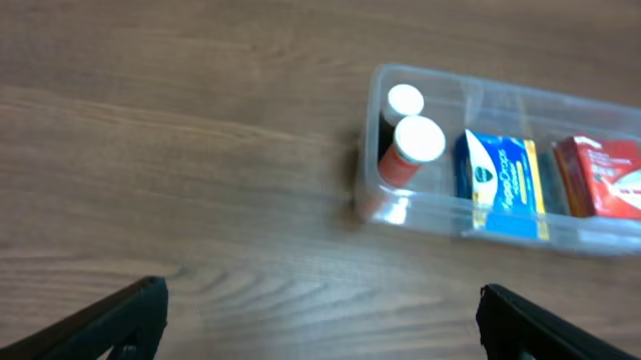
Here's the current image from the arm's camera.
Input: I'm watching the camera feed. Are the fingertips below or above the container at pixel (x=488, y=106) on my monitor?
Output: below
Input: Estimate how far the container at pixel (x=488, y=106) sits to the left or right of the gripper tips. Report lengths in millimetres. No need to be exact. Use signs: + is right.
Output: 168
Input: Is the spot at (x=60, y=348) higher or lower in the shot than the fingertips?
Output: lower
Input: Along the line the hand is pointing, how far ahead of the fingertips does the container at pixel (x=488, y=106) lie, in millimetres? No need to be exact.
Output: 255
